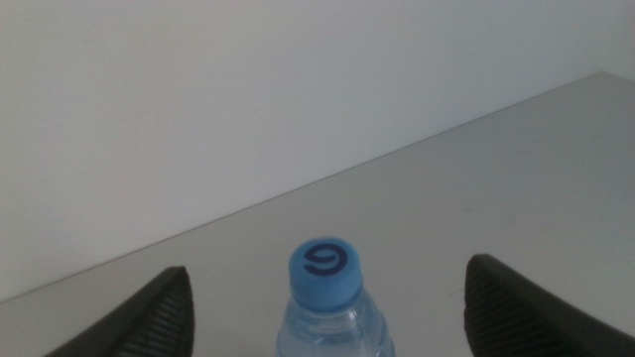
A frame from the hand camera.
In the wrist camera, up or down from the end effector centerline, how far is the bottle, in centimeters? Answer in a sentence.
Go 6.4cm down.
How far is it, along the gripper's heading, from the fingertips to the bottle, in centimeters? Tell me briefly.
Around 6.9cm to go.
Left/right offset of the bottle with respect to the end effector, in centimeters? Answer in a sentence.
It's 0.4cm to the right.
